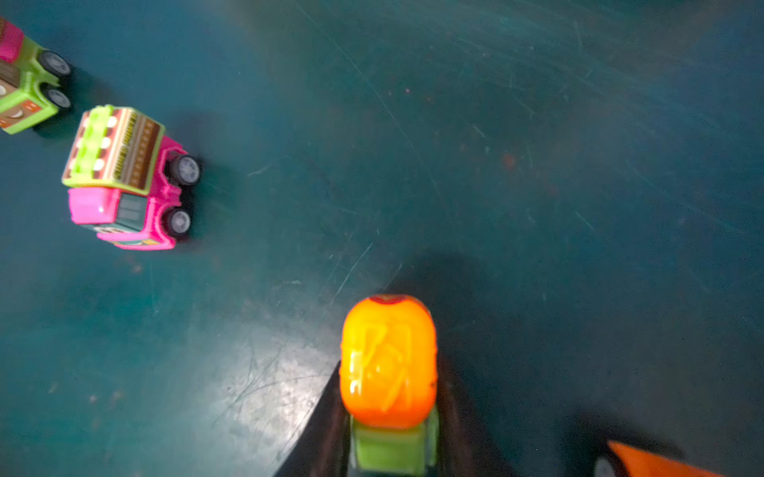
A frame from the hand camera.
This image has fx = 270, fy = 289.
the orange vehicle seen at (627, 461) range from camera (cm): 7.6
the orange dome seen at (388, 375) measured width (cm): 2.4
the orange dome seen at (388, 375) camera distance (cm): 6.6
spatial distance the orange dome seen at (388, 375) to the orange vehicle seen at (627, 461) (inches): 2.9
